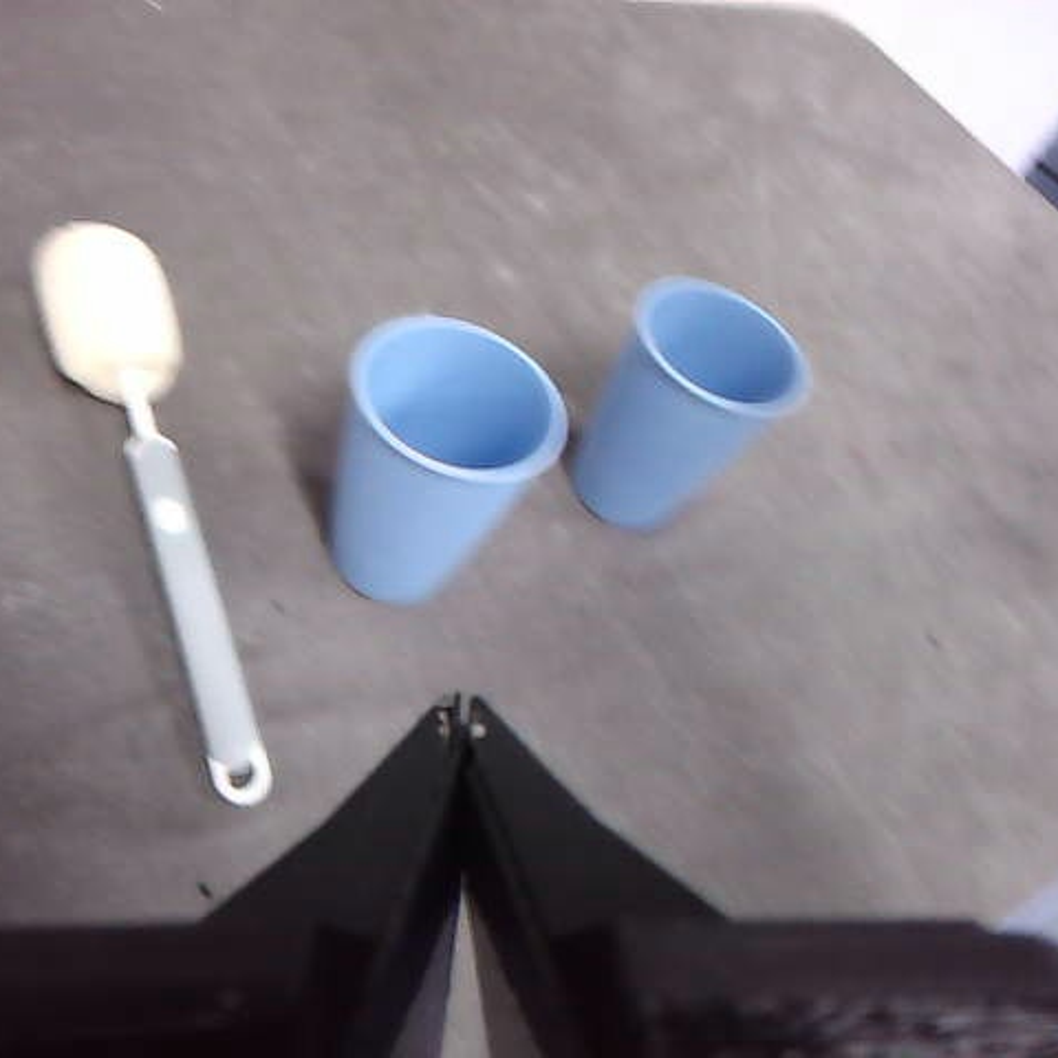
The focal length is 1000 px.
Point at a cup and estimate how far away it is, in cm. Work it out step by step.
Position in the image: (455, 419)
Opposite edges: (430, 594), (469, 324)
Apparent size = sqrt((469 - 430)**2 + (594 - 324)**2) = 273 px
Real size ~ 11.7 cm
Distance from the camera = focal length * real size / apparent size = 1000 * 11.7 / 273 = 42.9 cm
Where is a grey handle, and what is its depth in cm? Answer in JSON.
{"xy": [239, 770], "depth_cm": 37.5}
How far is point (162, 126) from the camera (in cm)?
59.6
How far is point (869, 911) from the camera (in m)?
0.423
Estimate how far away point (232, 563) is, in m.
0.432
